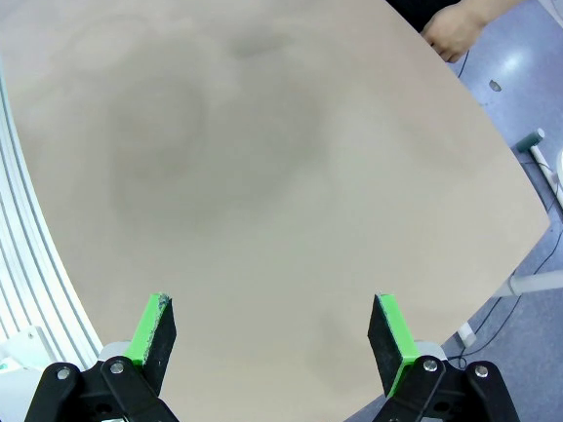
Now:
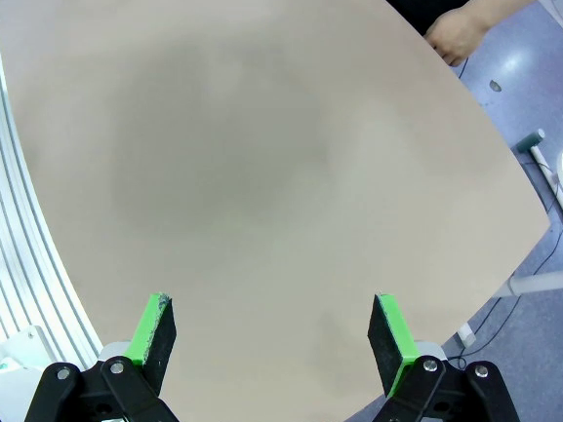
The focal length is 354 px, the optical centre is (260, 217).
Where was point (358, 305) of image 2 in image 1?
[358, 304]
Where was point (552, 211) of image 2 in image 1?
[552, 210]
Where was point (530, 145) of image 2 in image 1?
[530, 145]
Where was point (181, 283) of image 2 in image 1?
[181, 282]
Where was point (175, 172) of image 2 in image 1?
[174, 171]
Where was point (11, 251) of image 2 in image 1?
[11, 252]
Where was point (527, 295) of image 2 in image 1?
[527, 295]
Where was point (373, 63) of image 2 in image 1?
[371, 63]
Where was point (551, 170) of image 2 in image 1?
[551, 169]
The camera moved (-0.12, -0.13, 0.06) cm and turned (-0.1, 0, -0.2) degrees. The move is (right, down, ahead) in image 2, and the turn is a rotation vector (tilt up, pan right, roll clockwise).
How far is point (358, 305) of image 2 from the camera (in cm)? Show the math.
In image 1: (358, 304)
Lens distortion: small
Without the rotation = (358, 304) rotated by (0.1, 0, 0.2) degrees = (358, 304)
Disparity in y = 304 - 305 = -1 px, too small to triangulate
Depth ≈ 36.8 cm
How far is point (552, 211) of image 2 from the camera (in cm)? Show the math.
In image 1: (552, 210)
Lens distortion: too large to triangulate
Depth ≈ 138.8 cm
